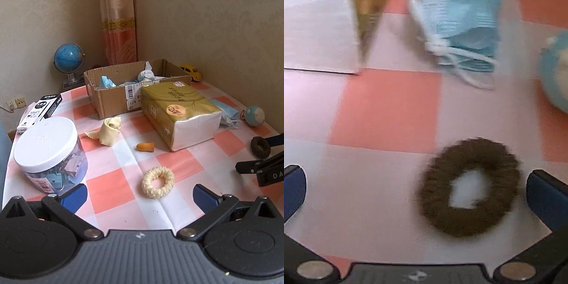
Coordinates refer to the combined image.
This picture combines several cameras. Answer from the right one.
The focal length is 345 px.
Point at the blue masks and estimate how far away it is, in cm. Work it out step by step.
Position in the image: (466, 24)
Edge pixels: (419, 32), (498, 32)
Span in the image = 498 − 419 = 79 px
Physical span ≈ 4.5 cm
Depth = focal length × physical span ÷ span in the image = 345 × 4.5 ÷ 79 = 19.7 cm
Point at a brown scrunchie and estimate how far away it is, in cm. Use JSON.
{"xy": [470, 186], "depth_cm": 15.4}
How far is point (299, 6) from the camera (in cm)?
16.8
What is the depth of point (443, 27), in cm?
19.0
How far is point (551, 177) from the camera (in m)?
0.12
